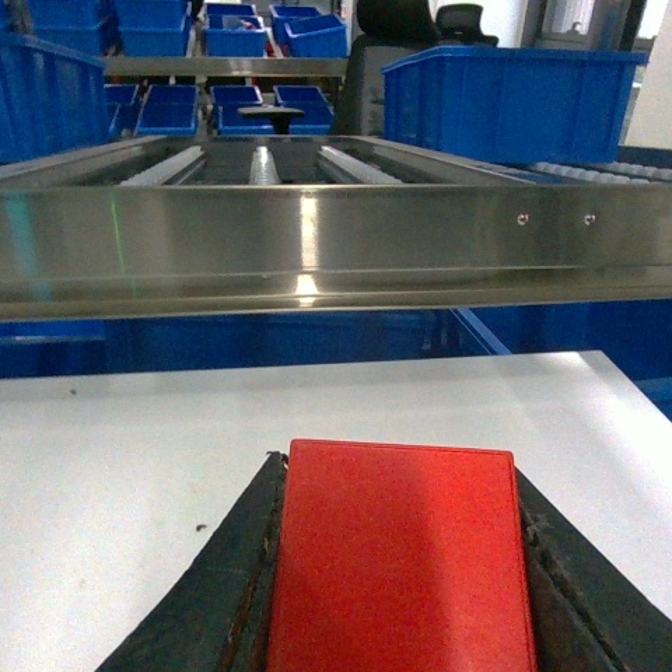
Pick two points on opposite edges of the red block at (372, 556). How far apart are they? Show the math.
Actual size ≈ 3.2 cm
Edge pixels: (279, 556), (522, 556)
Apparent size = 522 − 279 = 243 px
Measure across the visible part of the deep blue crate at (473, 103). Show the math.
Actual size ≈ 43.3 cm
Edge pixels: (385, 101), (625, 109)
Apparent size = √((625 − 385)² + (109 − 101)²) = 240 px
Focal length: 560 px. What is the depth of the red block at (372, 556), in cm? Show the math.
Distance from the camera = focal length × actual size ÷ apparent size = 560 × 3.2 ÷ 243 = 7.4 cm
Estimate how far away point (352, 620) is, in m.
0.071
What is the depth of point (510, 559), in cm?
7.4
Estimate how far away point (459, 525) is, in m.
0.078
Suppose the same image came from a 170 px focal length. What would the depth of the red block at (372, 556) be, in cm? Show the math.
Distance from the camera = focal length × actual size ÷ apparent size = 170 × 3.2 ÷ 243 = 2.2 cm
